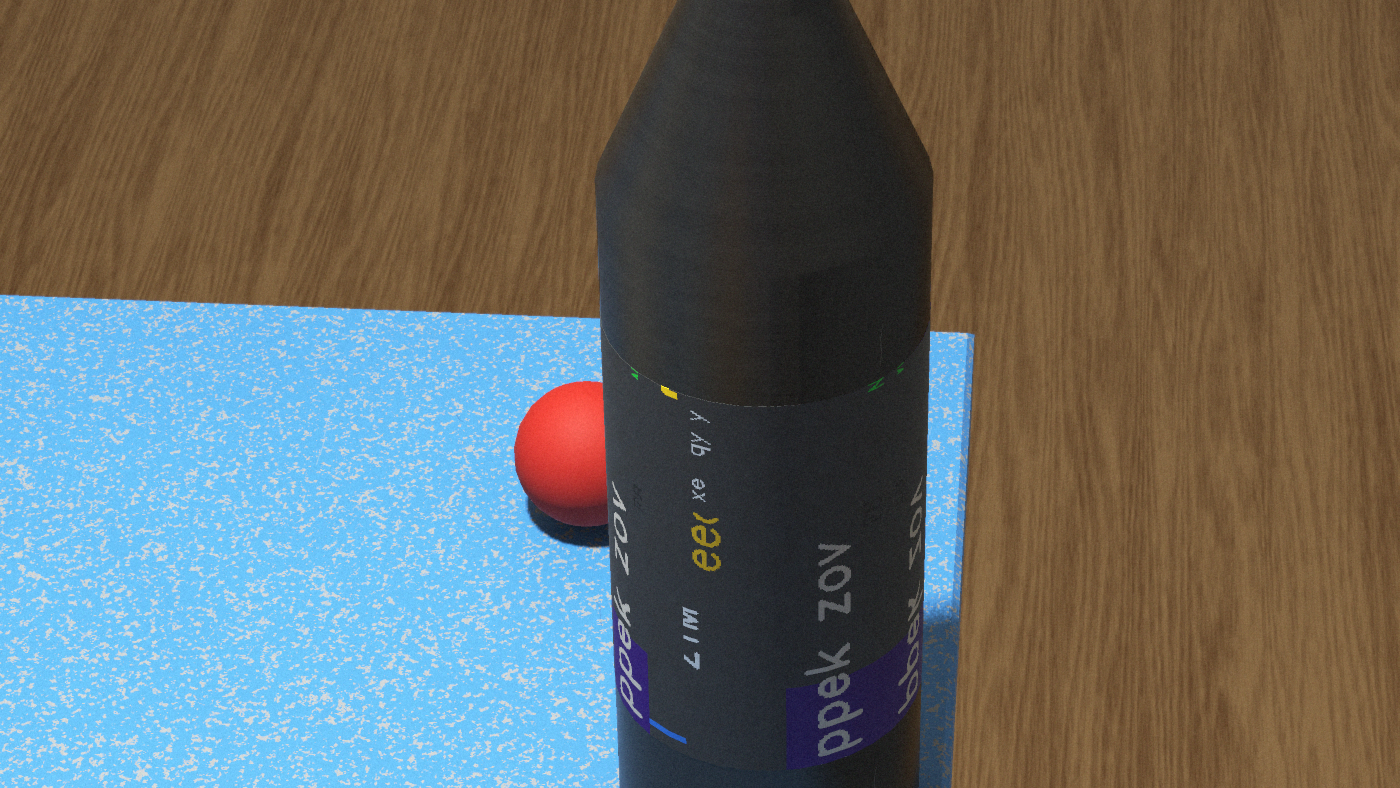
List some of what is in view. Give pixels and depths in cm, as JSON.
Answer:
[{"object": "ball", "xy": [565, 454], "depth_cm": 102.8}]

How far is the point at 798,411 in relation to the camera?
0.85 metres

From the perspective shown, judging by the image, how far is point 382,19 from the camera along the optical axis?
266.0cm

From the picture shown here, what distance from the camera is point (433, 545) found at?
1049mm

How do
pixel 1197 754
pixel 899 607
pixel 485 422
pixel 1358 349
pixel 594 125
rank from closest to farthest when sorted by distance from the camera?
pixel 899 607
pixel 485 422
pixel 1197 754
pixel 1358 349
pixel 594 125

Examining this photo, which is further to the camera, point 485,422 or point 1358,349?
point 1358,349

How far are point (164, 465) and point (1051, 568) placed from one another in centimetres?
115.6

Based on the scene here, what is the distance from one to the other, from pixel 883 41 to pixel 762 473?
1.79 meters

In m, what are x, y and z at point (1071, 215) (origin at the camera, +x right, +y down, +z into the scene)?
(0.238, -0.115, 2.456)

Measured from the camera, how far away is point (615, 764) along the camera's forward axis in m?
0.98

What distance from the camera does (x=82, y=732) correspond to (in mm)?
991

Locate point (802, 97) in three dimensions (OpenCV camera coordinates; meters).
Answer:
(0.022, -0.064, 0.820)

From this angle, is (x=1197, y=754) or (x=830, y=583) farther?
(x=1197, y=754)

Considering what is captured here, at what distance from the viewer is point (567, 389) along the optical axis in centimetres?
103.9

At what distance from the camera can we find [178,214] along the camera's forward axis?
2.48 m

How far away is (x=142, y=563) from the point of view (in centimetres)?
104.5

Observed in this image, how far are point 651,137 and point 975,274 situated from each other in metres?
1.58

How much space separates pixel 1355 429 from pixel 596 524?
1300 millimetres
